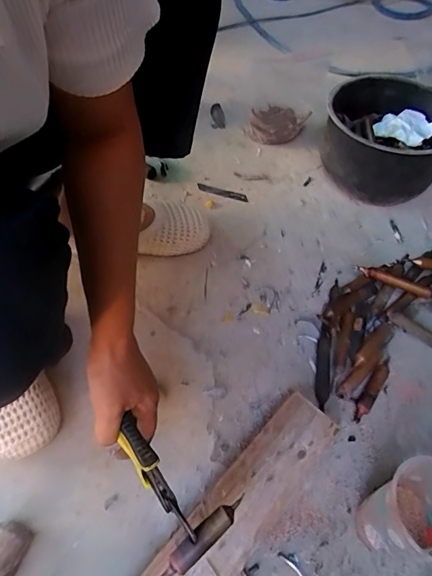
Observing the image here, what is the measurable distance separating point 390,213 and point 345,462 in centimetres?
43.4

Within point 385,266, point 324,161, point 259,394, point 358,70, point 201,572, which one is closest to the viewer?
point 201,572

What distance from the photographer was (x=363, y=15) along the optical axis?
112.4 cm

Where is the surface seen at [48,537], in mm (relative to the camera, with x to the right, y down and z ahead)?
(-184, 274, 469)

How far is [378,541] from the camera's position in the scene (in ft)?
1.428

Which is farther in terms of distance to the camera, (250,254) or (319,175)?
(319,175)

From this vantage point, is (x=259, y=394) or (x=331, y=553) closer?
(x=331, y=553)

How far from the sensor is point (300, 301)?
2.113ft

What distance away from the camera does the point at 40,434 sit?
0.499 meters

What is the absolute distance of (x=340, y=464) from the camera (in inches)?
20.66

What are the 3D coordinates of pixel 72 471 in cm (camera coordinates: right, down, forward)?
(-17.4, 22.1, 50.9)

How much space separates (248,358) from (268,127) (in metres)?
0.465

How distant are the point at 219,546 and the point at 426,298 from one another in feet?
1.475

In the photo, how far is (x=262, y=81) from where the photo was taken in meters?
0.877

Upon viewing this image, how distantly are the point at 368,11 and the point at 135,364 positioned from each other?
4.111ft

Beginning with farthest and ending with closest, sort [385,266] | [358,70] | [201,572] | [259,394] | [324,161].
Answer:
[358,70], [324,161], [385,266], [259,394], [201,572]

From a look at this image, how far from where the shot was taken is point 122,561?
0.461 meters

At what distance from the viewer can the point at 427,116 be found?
2.363 ft

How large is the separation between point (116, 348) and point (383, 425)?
1.251 feet

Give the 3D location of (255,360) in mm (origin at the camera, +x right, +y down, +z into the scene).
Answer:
(59, 105, 596)

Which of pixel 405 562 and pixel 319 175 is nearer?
pixel 405 562

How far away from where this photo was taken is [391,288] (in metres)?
0.626

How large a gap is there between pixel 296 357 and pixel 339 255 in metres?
0.204
